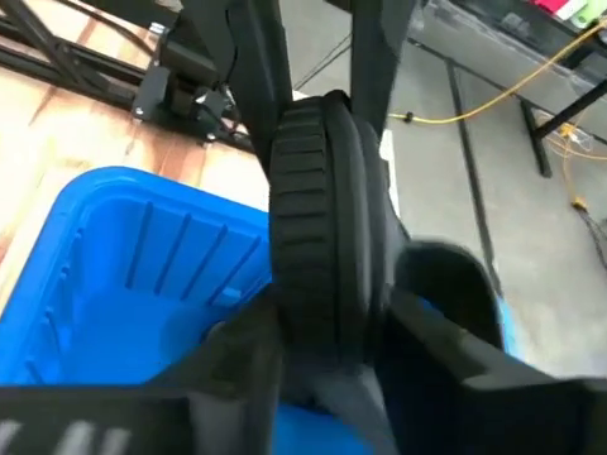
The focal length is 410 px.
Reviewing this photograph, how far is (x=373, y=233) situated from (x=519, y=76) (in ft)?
13.701

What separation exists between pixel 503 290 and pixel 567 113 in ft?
5.057

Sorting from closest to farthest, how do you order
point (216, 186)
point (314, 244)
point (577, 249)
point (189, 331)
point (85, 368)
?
point (314, 244) → point (85, 368) → point (189, 331) → point (216, 186) → point (577, 249)

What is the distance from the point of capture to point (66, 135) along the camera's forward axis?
1.745 feet

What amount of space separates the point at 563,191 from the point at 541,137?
0.433m

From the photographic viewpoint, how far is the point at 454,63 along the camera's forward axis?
3.175 m

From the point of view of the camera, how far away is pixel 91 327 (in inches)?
17.22

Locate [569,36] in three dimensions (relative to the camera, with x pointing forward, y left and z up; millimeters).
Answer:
(2109, -1343, 970)

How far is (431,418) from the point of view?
0.222ft

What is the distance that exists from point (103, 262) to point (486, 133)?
2.976 metres

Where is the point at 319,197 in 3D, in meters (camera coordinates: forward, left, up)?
(0.090, -0.003, 0.006)

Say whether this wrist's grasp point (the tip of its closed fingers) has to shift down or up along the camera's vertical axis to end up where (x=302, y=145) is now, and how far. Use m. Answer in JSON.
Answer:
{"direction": "up", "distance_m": 0.038}

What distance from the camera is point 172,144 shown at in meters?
0.602

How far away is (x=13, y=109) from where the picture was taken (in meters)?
0.515

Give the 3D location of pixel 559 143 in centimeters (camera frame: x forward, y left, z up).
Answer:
(331.7, -203.1, 66.9)

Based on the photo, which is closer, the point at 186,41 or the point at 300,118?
the point at 300,118

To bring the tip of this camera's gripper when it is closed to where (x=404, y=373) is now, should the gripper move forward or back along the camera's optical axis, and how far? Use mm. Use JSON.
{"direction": "back", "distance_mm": 31}

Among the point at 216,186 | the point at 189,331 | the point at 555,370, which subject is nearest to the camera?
the point at 189,331

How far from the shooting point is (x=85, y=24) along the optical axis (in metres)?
0.633

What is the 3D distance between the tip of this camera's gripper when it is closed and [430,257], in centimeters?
11.6

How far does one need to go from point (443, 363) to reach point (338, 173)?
0.149 ft

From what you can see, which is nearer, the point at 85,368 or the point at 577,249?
the point at 85,368

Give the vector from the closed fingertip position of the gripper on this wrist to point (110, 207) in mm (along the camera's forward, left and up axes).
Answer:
(212, 161, 34)

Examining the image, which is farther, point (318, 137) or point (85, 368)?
point (85, 368)

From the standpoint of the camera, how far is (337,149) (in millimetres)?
94

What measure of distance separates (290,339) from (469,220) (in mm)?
2449

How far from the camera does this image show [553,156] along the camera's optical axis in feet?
10.411
